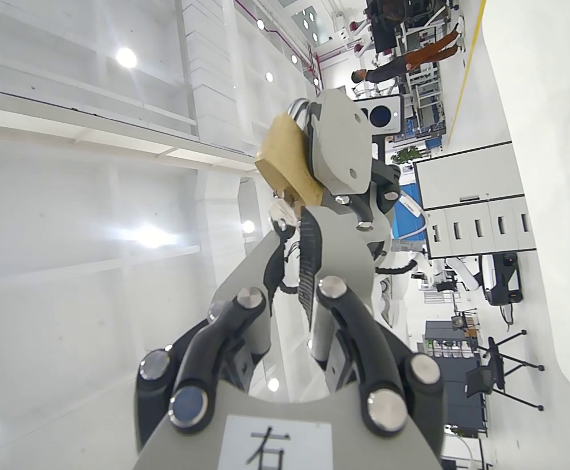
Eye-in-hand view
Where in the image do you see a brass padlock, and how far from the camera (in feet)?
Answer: [284, 164], 0.4 feet
